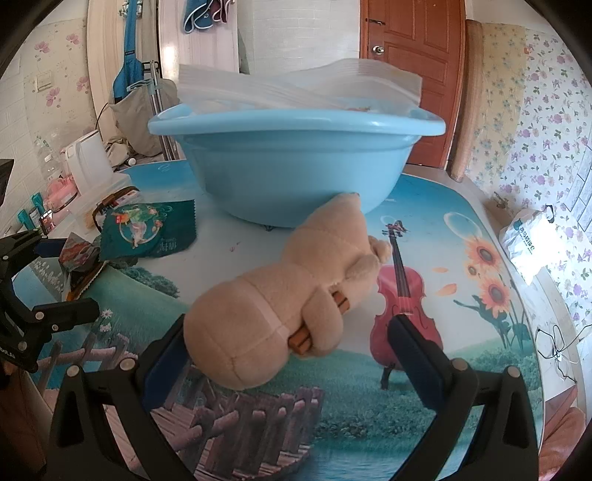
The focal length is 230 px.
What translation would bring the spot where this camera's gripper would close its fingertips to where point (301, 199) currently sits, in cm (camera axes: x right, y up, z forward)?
(0.4, 6.7, 0.9)

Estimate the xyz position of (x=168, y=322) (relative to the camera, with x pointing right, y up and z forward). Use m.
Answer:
(-0.074, -0.043, 0.115)

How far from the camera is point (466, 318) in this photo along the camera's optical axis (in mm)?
111

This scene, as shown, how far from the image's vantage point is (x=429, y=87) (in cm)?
112.2

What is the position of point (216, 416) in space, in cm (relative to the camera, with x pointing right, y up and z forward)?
(-3.5, -7.6, 7.9)

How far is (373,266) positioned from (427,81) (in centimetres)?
184.7

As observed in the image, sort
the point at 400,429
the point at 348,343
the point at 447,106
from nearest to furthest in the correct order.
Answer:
1. the point at 400,429
2. the point at 348,343
3. the point at 447,106

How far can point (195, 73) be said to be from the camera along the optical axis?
0.226 feet

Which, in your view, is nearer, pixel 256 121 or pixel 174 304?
pixel 256 121

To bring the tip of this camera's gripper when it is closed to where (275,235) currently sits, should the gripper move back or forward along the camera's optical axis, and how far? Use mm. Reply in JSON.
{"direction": "forward", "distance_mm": 41}

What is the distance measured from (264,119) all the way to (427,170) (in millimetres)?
1920

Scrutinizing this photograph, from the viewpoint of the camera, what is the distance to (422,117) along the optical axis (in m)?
0.156

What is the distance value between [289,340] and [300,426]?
45 millimetres

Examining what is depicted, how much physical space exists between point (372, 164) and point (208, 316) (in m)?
0.117

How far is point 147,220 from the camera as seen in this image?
0.156m

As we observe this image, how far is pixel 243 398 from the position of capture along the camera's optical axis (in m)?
0.087

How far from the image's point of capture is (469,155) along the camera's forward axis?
1.294 m

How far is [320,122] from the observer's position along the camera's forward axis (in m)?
0.080

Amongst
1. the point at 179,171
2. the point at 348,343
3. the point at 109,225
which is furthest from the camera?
the point at 179,171

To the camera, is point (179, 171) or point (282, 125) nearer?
point (282, 125)

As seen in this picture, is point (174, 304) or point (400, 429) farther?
point (174, 304)

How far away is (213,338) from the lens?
0.224ft

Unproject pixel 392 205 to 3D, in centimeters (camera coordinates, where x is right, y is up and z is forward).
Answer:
(9.7, 4.3, 20.4)

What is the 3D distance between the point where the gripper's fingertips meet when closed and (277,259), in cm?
3.9

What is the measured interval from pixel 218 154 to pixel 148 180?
230mm

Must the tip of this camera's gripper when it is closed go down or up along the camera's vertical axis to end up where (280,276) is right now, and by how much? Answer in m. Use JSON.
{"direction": "up", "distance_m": 0.026}

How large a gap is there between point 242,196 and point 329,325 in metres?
0.102
